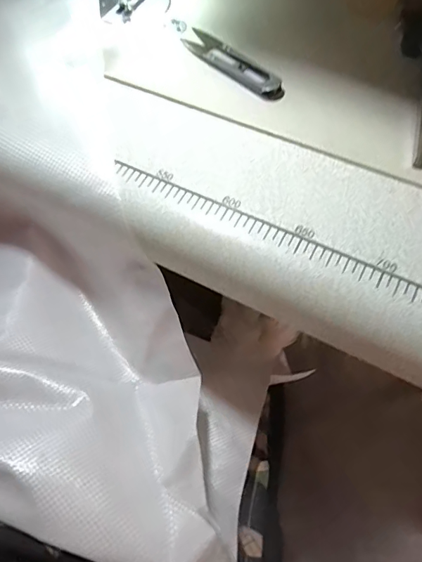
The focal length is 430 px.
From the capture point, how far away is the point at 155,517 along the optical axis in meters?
0.278

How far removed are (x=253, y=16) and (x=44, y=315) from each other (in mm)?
301

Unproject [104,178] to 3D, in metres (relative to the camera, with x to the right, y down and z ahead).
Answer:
(-0.072, -0.069, 0.294)

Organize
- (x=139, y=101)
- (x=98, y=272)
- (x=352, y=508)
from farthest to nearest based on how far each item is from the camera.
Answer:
(x=352, y=508), (x=98, y=272), (x=139, y=101)

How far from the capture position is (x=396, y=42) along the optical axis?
33.4 cm

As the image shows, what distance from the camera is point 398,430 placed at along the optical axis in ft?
2.199

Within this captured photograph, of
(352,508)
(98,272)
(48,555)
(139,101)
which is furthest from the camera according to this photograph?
(352,508)

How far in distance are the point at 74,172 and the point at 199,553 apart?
10.03 inches

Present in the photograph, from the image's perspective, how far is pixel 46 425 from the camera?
0.940 feet

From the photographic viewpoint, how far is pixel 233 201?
278 millimetres

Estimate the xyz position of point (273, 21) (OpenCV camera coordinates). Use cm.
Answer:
(5.2, -21.6, 36.1)

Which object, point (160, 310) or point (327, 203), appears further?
point (160, 310)

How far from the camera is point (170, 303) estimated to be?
320mm

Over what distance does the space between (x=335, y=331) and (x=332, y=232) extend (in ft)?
0.194

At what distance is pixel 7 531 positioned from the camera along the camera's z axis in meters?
0.255

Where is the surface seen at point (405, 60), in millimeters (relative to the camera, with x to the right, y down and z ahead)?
(147, -167, 329)

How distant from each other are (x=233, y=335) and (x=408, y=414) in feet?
1.318

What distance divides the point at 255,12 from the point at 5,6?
8.59 inches

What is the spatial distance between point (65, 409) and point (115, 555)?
0.315 ft

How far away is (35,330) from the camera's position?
13.18 inches

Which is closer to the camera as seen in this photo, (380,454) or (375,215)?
(375,215)

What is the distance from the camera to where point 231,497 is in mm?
338

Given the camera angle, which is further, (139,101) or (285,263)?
(139,101)
